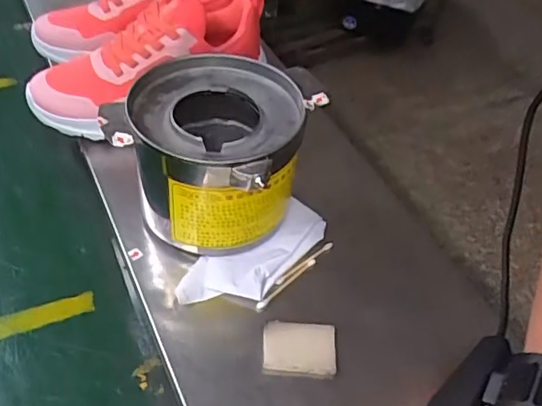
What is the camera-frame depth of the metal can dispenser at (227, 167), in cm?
48.5
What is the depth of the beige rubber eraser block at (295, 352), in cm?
42.7
